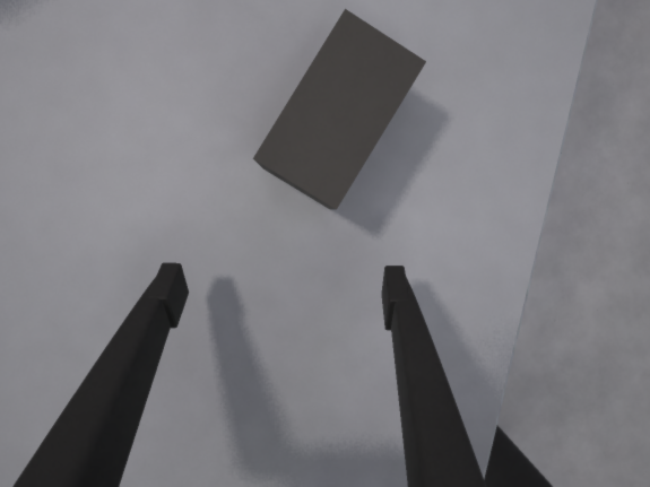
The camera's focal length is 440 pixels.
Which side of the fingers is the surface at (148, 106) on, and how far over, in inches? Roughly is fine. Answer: left by 2 in
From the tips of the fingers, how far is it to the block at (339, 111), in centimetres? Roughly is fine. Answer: roughly 6 cm
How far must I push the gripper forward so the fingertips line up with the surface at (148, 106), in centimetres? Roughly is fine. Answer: roughly 5 cm
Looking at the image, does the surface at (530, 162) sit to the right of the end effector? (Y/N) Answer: Y
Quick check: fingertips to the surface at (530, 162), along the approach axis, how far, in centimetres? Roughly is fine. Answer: roughly 5 cm
